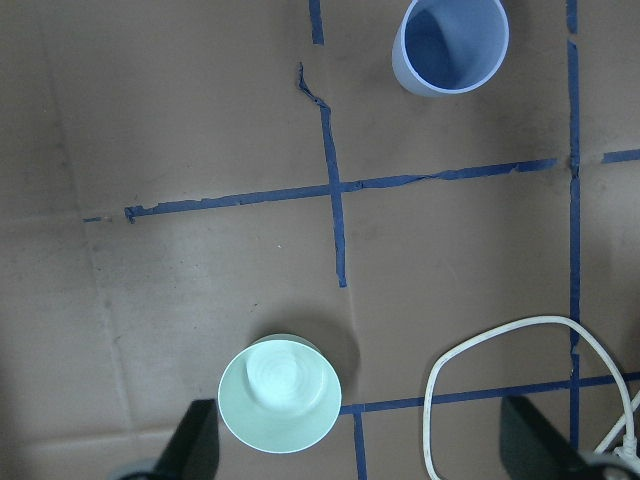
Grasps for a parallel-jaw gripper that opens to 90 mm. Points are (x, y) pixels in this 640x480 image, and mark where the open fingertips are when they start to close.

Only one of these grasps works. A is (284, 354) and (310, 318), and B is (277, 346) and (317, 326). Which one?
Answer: A

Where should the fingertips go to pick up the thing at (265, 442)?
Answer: [[213, 375], [251, 380]]

